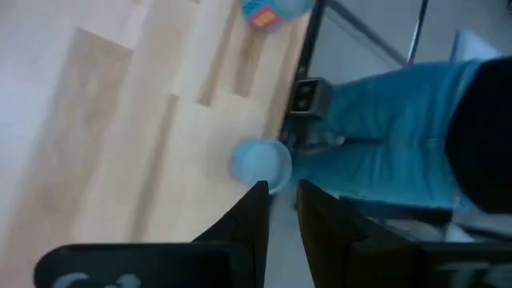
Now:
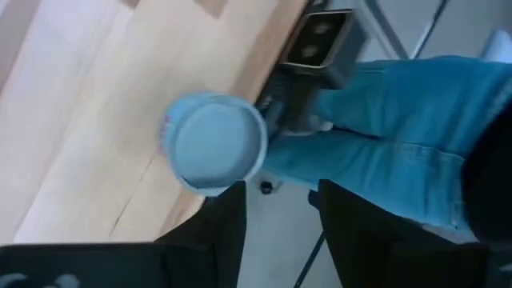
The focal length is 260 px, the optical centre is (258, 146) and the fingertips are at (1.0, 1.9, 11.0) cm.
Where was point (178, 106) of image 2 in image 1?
[238, 149]
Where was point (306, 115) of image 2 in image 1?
[310, 139]
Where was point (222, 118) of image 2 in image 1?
[263, 151]
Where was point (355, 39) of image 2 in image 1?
[326, 92]
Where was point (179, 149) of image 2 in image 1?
[243, 173]
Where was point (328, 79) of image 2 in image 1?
[315, 116]
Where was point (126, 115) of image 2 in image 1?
[212, 159]
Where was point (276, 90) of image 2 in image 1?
[289, 128]
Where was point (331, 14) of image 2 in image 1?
[309, 81]
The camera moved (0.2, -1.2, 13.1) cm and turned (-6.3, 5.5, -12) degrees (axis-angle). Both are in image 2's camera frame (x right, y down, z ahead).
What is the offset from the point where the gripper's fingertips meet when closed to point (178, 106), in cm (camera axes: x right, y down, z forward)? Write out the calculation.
In image 1: (238, 149)
Lens distortion: small
Corrected for the turn = (238, 149) rotated by (6.3, -5.5, 12) degrees = (215, 113)
Shift in x = 215 - 178 = 37 px
Pixels from centre = 215 - 258 = -43 px
Depth = (focal length × move right - pixels from centre × move ahead) / shift = (260 × 0.2 - (-43) × 13.1) / 37 = (52 - (-563.3)) / 37 = 615.3 / 37 = 16.6 cm
Right of the camera = (x - centre x) × depth / focal length = (178 - 258) × 16.6 / 260 = -5.1 cm
Down from the camera = (y - centre y) × depth / focal length = (106 - 146) × 16.6 / 260 = -2.6 cm
From the fingertips = (right, down, depth) - fingertips = (-5.1, -2.6, 16.6) - (1.0, 1.9, 11.0) = (-6.1, -4.5, 5.6) cm
Would the fingertips close on that exact spot? no
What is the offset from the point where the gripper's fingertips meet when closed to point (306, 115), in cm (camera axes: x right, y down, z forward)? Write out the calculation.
In image 1: (310, 139)
Lens distortion: small
Corrected for the turn = (310, 139) rotated by (6.3, -5.5, 12) degrees = (288, 119)
Shift in x = 288 - 306 = -18 px
Pixels from centre = 288 - 258 = 30 px
Depth = (focal length × move right - pixels from centre × move ahead) / shift = (260 × 0.2 - 30 × 13.1) / (-18) = (52 - 393) / (-18) = -341 / (-18) = 18.9 cm
Right of the camera = (x - centre x) × depth / focal length = (306 - 258) × 18.9 / 260 = 3.5 cm
Down from the camera = (y - centre y) × depth / focal length = (115 - 146) × 18.9 / 260 = -2.3 cm
From the fingertips = (right, down, depth) - fingertips = (3.5, -2.3, 18.9) - (1.0, 1.9, 11.0) = (2.5, -4.2, 7.9) cm
Would the fingertips close on that exact spot? no
